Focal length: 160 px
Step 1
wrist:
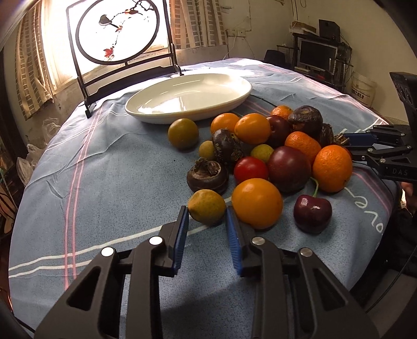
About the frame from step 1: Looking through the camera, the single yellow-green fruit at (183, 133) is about 18 cm away.
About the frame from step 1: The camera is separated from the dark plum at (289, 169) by 12 cm.
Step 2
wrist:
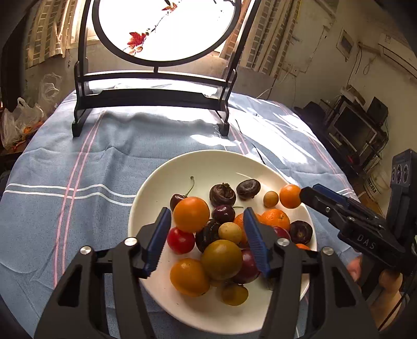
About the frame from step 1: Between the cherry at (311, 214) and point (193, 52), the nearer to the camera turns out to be the cherry at (311, 214).
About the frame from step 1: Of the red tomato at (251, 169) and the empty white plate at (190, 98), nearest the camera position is the red tomato.
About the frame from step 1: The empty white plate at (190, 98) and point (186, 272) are 32 cm apart.
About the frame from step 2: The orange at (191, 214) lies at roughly 15 cm from the camera.
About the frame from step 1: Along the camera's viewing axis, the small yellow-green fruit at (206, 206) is 11 cm out.
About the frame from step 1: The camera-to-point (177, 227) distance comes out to 9 cm.
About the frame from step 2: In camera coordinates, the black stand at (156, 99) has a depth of 32 cm.
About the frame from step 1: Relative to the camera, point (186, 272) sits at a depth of 9 cm.
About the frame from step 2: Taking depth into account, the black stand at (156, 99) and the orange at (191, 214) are 29 cm apart.
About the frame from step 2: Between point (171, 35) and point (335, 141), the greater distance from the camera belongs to point (335, 141).
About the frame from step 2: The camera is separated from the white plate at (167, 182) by 21 cm.
